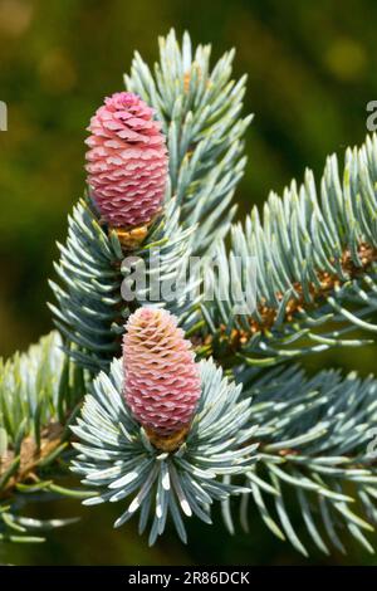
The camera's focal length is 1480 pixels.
- Estimate the distance from the camera to the spot at [104, 284]. [centimetres] Return JSON.
- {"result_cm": 46.7}
- How far is the lower pink cone at [160, 372] from me, looking through this camera (centimetres)? Return JSON.
- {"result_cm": 43.3}
- Checking: how far is the lower pink cone at [160, 372] from the spot at [104, 284] (centimetres)? Return JSON.
- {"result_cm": 4.7}
- How much distance separates the camera from the conifer cone at [126, 161] (centimetres)? Return JSON.
- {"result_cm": 44.9}
